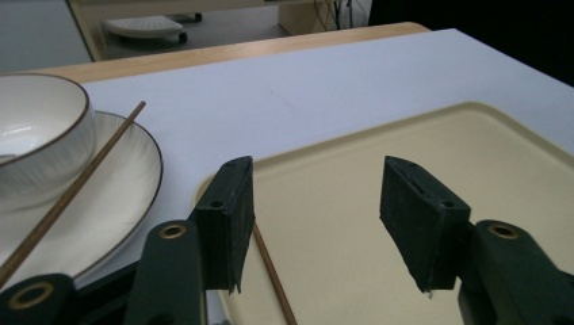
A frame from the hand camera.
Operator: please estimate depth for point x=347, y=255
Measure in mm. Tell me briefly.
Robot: It's about 222mm away.
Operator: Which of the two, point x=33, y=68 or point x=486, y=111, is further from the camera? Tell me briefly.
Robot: point x=33, y=68
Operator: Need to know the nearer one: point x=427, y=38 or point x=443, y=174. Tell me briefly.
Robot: Point x=443, y=174 is nearer the lens.
